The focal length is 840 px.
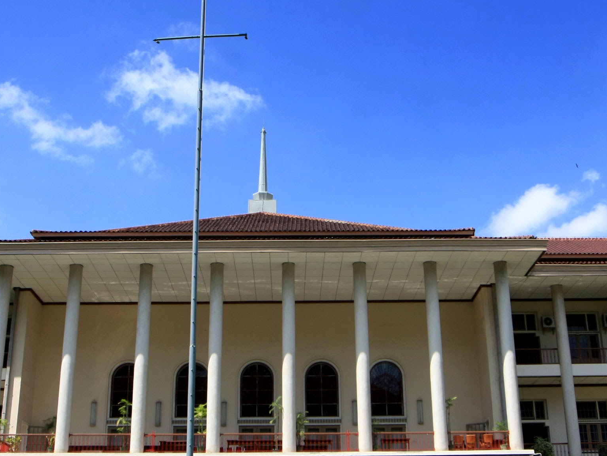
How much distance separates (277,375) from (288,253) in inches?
253

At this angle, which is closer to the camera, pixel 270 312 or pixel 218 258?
pixel 218 258

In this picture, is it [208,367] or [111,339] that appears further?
[111,339]

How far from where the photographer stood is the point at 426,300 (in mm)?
27172

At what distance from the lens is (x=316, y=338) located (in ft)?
102

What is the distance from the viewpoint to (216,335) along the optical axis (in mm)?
25543

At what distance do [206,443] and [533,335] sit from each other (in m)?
13.5

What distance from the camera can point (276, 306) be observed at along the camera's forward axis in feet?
103

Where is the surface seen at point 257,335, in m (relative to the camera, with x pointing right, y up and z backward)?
(-1.69, -3.99, -31.09)

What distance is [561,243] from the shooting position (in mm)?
34607

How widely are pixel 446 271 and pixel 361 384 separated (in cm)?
539

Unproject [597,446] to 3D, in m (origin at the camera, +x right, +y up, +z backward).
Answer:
(10.37, -7.71, -29.51)

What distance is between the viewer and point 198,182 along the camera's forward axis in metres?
17.2

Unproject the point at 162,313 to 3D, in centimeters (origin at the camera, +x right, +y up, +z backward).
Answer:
(-522, -317, -3109)

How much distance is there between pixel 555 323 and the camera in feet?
100.0

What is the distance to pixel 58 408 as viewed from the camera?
25.5 m

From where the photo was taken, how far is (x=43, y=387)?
30284 millimetres

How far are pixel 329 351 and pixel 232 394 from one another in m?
3.88

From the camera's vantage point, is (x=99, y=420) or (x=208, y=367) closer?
(x=208, y=367)

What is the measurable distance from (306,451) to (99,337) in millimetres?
9967

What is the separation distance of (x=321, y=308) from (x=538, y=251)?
28.1ft
